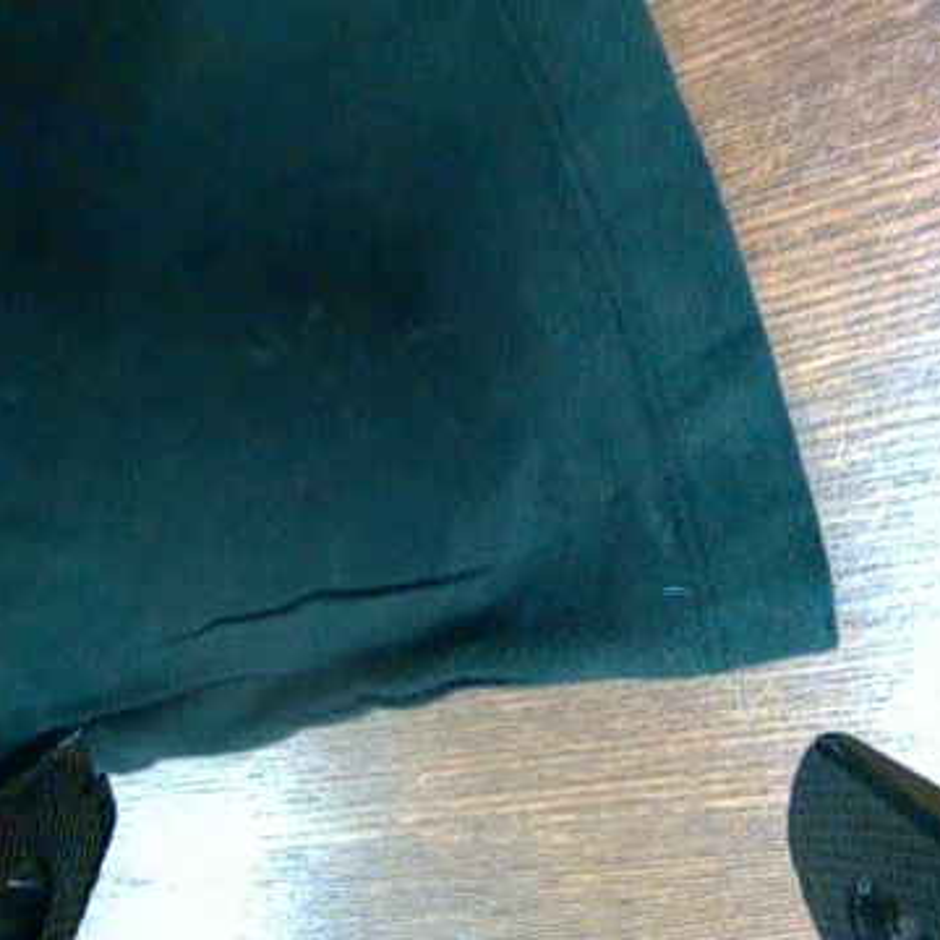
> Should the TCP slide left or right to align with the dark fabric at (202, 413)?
left
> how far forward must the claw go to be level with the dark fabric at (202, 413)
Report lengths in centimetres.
10.0 cm
